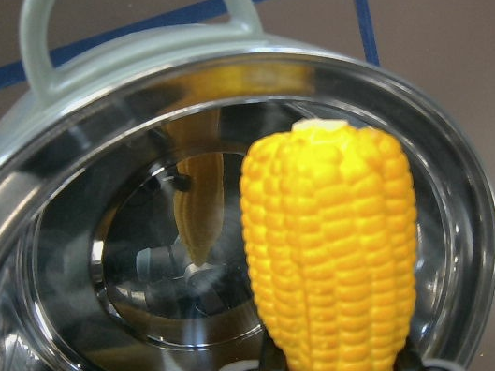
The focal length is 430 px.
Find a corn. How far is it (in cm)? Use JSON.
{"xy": [329, 211], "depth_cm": 11.5}
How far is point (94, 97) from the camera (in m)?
0.120
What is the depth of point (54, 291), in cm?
22.0
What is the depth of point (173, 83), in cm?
13.0
